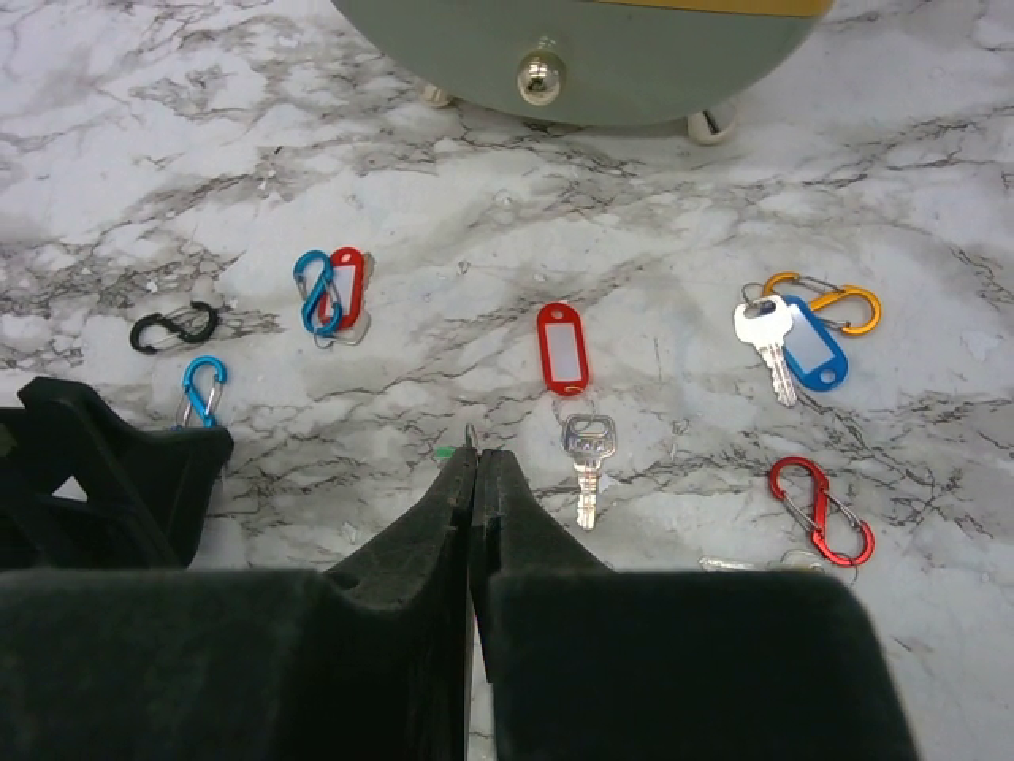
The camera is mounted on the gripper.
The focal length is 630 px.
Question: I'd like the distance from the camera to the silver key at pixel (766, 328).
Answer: 289 millimetres.

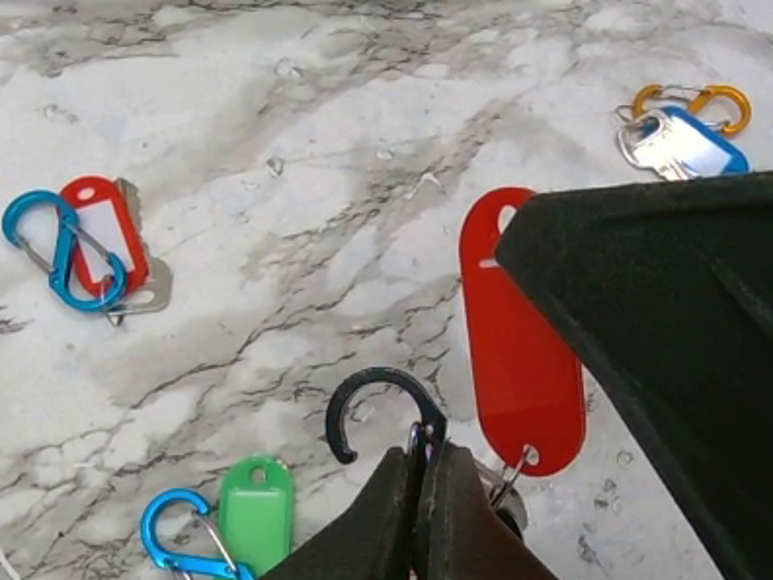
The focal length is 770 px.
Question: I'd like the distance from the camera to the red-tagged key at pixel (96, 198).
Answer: 264 millimetres.

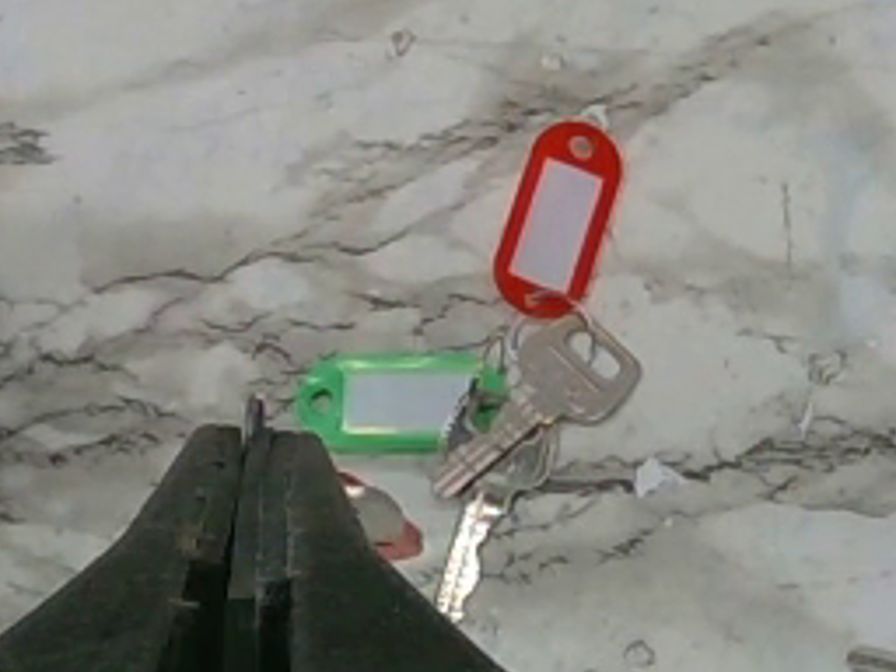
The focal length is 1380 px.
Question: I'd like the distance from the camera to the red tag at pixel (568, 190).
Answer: 320 millimetres.

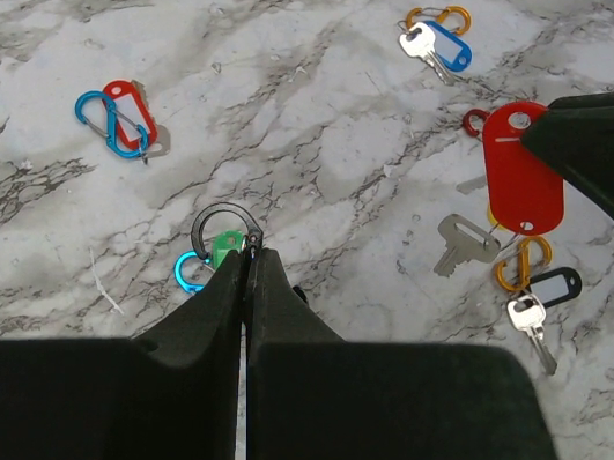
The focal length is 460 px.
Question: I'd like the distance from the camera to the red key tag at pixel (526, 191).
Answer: 146 millimetres.

